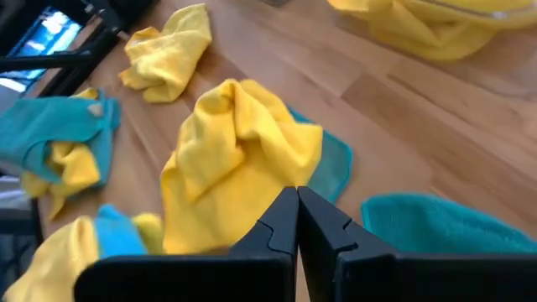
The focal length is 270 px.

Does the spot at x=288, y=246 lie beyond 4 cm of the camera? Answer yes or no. Yes
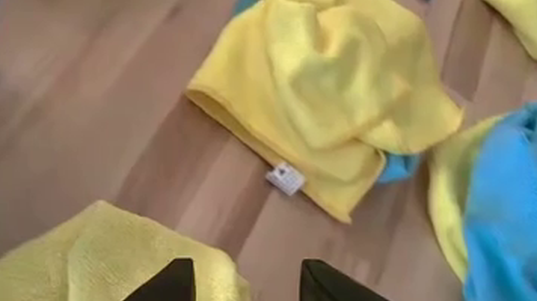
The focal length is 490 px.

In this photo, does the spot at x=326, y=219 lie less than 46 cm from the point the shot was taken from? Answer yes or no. Yes
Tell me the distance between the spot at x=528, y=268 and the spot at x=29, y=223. 32.3 cm
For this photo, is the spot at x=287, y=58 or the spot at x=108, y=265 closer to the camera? The spot at x=108, y=265
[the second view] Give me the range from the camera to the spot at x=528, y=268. 34.4 cm
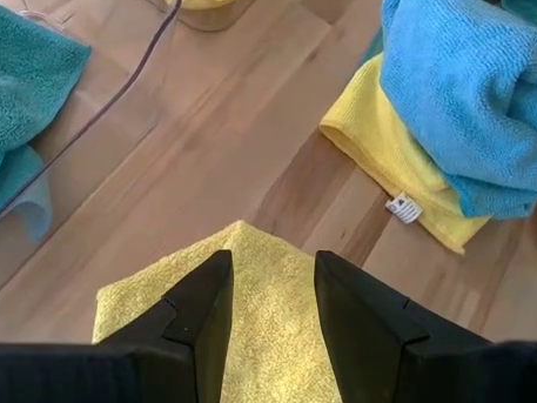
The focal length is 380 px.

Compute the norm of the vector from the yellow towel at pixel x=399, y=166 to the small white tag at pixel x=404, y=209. 3.3 cm
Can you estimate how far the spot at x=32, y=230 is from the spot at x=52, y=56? 12.7 cm
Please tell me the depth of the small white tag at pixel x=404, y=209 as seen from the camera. 29.3 cm
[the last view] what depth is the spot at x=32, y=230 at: 23.4 cm
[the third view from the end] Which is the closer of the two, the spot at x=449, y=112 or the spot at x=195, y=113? The spot at x=449, y=112
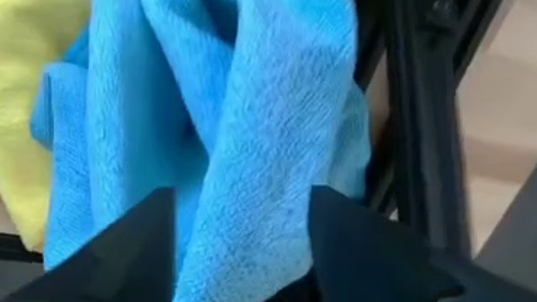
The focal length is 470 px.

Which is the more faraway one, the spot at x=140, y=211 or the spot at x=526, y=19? The spot at x=526, y=19
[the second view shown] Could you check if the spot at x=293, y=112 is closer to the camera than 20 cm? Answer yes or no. No
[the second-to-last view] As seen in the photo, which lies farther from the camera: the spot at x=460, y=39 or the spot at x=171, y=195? The spot at x=171, y=195
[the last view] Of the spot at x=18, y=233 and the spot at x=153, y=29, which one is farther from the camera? The spot at x=18, y=233
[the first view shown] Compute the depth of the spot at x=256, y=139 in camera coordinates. 24.7 cm
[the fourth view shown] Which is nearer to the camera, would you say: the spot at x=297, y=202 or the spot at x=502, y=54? The spot at x=297, y=202
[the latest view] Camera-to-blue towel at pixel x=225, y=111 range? 14.6 cm
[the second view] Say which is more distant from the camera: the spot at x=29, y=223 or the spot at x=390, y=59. The spot at x=390, y=59
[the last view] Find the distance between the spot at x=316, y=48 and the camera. 16.3 cm
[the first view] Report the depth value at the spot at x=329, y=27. 32.9 cm
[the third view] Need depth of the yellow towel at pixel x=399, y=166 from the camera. 29.6 cm
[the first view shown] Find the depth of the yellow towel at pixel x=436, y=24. 24.0 cm
